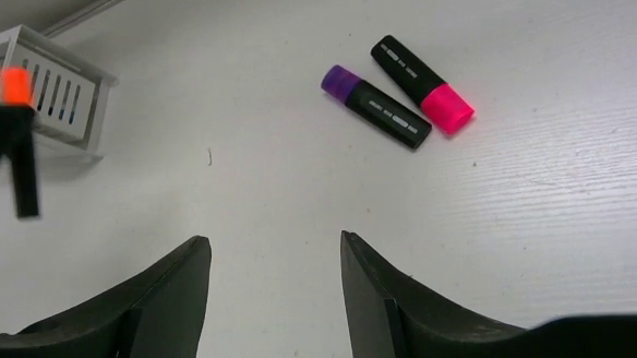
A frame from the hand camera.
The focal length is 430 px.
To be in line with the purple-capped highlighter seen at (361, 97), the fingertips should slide 65mm to the right.
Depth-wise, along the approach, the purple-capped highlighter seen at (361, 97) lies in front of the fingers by 205mm.
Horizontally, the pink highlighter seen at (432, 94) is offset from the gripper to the right.
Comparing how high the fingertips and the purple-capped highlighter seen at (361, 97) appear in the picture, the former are lower.
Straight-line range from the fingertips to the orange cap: 247mm.
